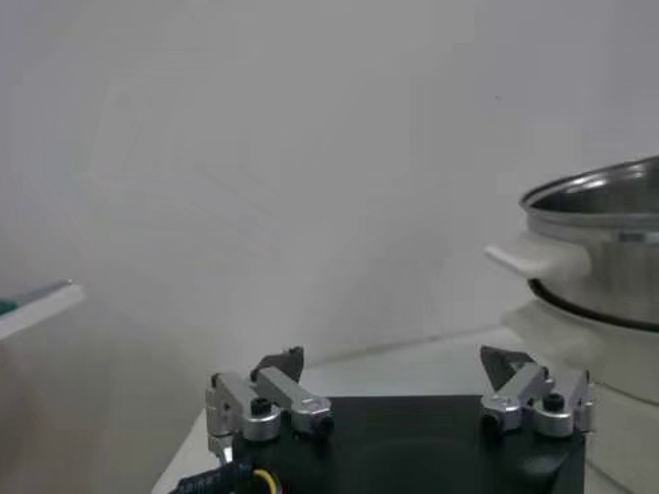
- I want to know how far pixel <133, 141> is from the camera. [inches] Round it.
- about 25 inches
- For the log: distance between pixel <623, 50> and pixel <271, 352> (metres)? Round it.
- about 0.65 metres
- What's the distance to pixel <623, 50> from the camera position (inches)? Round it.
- about 22 inches
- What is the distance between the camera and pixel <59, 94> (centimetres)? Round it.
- about 63 centimetres
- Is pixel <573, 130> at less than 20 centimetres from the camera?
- no
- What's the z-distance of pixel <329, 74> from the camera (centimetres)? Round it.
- about 59 centimetres
